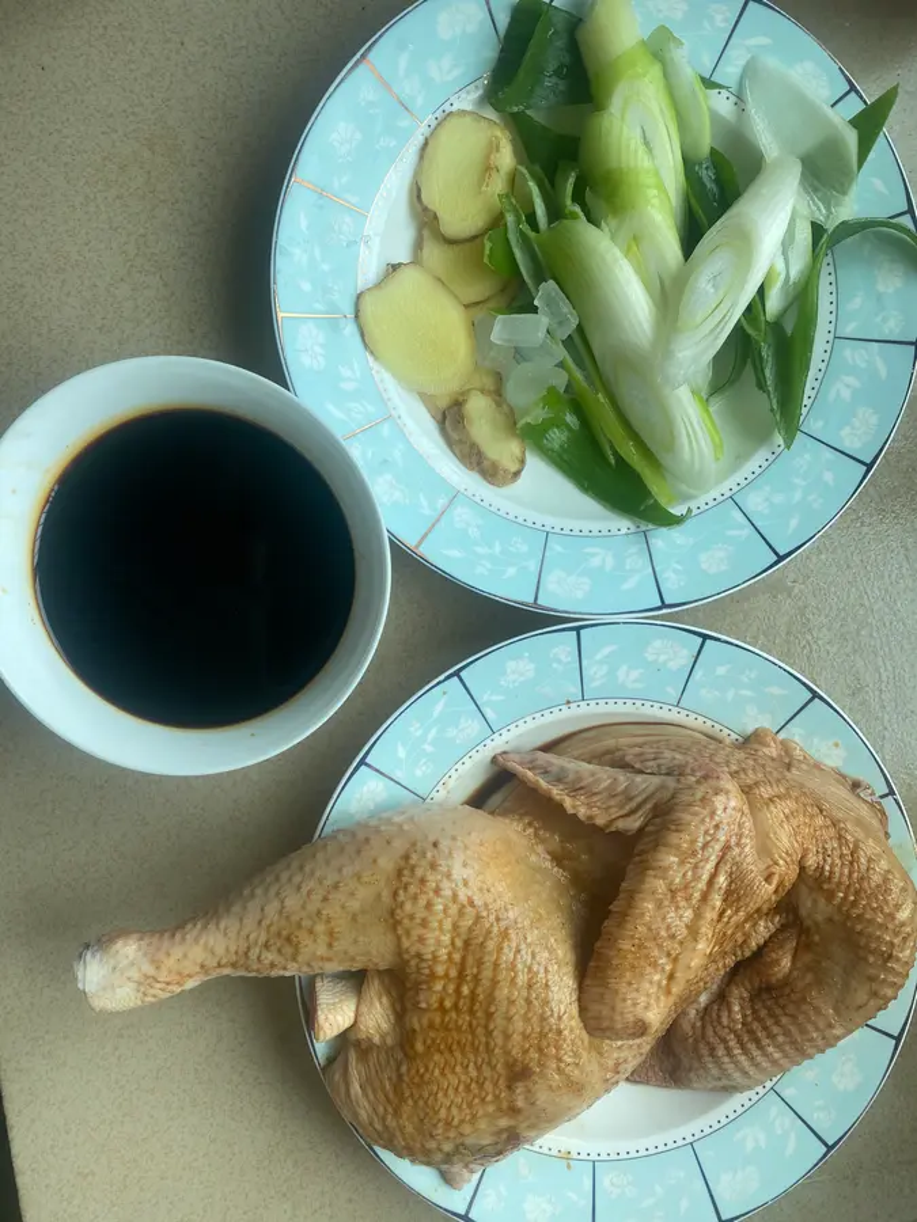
### Confirm or deny: the ginger slice at (465, 174) is wider than 2 cm.
(a) Yes
(b) No
(a) Yes

### Depth of the dark soy sauce in bowl from the viewer?
(a) 18.9 cm
(b) 39.2 cm
(b) 39.2 cm

### I'd like to know the width of the dark soy sauce in bowl.
(a) 5.5 cm
(b) 9.5 cm
(b) 9.5 cm

### How much is the width of the chopped onion piece at (727, 270)?
(a) 5.1 cm
(b) 1.2 cm
(c) 10.6 cm
(d) 2.5 cm
(d) 2.5 cm

### How much does the chopped onion piece at (727, 270) measure along its longest side?
(a) 8.5 cm
(b) 81.6 cm
(c) 38.4 cm
(d) 18.1 cm
(a) 8.5 cm

### Distance between the chopped onion piece at (727, 270) and the dark soy sauce in bowl at (194, 568) please
(a) 20.1 cm
(b) 12.5 cm
(a) 20.1 cm

### How far is the ginger slice at (465, 174) from me, looking through this camera?
(a) 18.5 cm
(b) 66.4 cm
(c) 28.4 cm
(d) 43.4 cm
(d) 43.4 cm

